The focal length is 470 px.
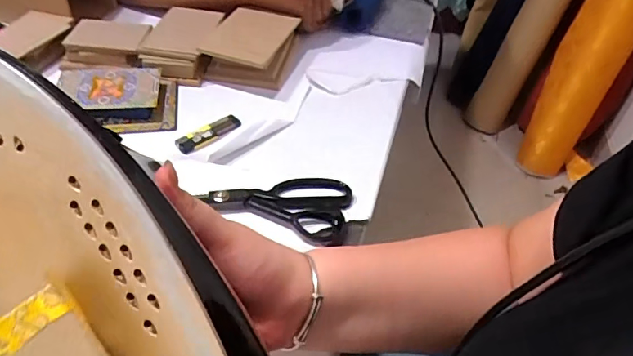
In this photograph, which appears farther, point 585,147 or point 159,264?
point 585,147

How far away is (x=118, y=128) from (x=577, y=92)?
147.5cm

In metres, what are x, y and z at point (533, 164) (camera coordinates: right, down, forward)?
(0.750, -0.047, 1.652)

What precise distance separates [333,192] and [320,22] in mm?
338

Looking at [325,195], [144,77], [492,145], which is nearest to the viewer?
[325,195]

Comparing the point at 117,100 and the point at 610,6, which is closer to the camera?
the point at 117,100

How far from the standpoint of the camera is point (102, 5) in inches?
28.41

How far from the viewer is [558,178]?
5.421 ft

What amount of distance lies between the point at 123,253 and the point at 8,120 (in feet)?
0.23

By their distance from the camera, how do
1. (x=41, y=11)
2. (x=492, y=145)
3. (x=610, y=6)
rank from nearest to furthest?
(x=41, y=11) < (x=610, y=6) < (x=492, y=145)

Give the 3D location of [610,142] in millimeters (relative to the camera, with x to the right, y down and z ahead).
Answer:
(1030, -126, 1681)

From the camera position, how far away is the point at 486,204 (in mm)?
1871

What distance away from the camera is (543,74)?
177.4cm

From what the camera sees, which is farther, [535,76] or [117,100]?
[535,76]

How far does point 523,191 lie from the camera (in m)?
1.88

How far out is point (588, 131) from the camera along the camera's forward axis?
163.1 centimetres

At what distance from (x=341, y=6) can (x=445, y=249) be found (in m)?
0.47

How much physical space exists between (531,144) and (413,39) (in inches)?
40.34

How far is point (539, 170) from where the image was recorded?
1.63 meters

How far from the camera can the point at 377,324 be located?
13.59 inches

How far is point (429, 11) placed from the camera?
87.9 cm

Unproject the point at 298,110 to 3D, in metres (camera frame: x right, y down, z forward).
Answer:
(-0.024, -0.088, 0.614)

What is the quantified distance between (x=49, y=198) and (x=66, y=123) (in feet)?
0.10
